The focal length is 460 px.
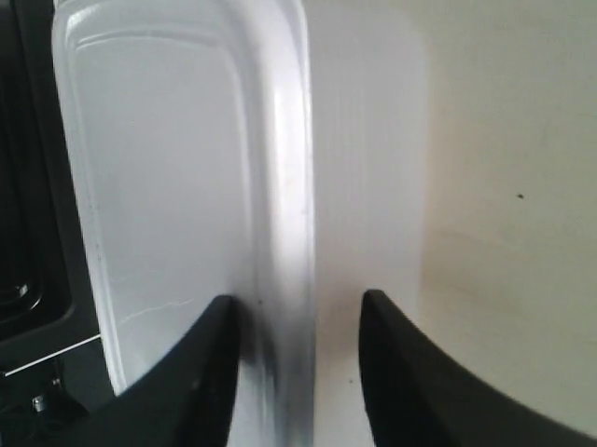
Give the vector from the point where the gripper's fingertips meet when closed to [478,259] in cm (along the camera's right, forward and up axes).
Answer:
(5.2, 1.2, 1.6)

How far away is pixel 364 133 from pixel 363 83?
0.017 meters

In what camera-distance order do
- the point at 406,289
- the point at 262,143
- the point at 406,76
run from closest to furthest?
the point at 262,143
the point at 406,76
the point at 406,289

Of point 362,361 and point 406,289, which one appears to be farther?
point 406,289

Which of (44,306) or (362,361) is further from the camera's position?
(44,306)

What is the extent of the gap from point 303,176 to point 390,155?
2.21 inches

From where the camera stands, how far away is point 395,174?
0.485 ft

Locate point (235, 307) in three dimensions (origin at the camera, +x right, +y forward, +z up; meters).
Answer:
(-0.015, 0.116, -0.026)

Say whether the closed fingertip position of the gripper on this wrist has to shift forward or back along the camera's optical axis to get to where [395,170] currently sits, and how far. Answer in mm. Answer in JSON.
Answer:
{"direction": "forward", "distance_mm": 27}

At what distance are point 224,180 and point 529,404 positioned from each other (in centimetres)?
10.5

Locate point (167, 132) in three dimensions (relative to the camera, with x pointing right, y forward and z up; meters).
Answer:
(-0.036, 0.129, 0.020)

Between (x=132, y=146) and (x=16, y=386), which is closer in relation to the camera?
(x=132, y=146)

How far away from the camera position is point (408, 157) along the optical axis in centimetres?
14.3

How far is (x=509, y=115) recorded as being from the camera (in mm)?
117

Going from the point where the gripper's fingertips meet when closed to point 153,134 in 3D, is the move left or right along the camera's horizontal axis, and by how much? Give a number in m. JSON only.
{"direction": "left", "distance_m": 0.041}

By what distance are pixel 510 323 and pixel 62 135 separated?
30.6cm

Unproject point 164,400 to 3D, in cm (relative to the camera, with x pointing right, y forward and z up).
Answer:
(-2.0, 7.0, -3.0)

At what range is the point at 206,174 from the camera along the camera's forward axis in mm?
119

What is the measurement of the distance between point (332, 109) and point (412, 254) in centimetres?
5.4

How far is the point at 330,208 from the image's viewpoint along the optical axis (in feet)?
0.563

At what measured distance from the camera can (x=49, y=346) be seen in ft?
1.154

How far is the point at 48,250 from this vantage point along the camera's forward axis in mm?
337

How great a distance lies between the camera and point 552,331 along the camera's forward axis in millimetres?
121

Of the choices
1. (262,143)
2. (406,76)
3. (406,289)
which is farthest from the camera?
(406,289)

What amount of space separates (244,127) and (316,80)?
2.22 inches

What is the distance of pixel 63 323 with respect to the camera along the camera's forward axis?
14.02 inches

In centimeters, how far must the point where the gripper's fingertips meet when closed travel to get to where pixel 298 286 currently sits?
1.9
